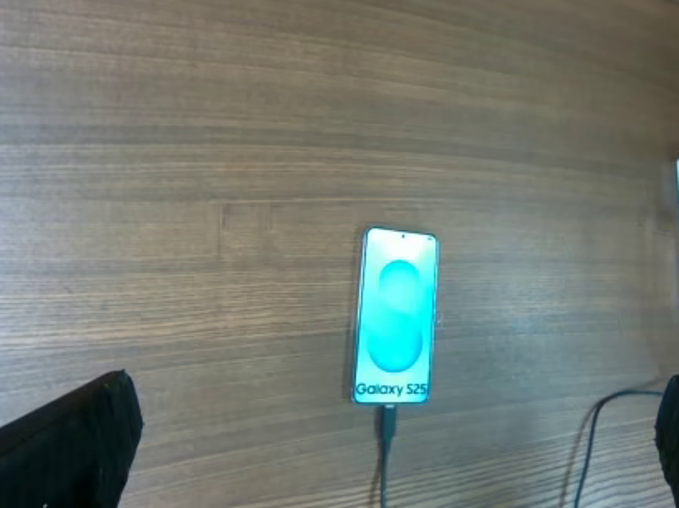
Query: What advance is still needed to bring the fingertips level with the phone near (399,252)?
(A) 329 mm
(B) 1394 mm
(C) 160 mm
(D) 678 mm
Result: (A) 329 mm
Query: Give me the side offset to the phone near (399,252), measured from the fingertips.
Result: 6 mm left
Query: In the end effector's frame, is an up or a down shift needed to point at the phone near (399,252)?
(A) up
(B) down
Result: (B) down
